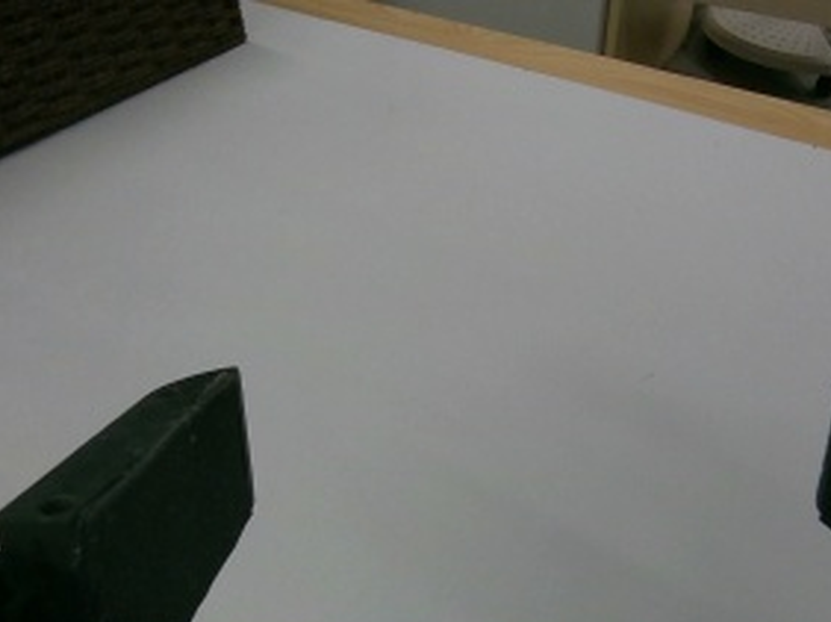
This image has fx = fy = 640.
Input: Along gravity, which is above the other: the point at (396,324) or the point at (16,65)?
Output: point at (16,65)
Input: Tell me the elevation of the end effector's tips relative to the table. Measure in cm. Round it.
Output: 11
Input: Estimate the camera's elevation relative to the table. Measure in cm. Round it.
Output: 20
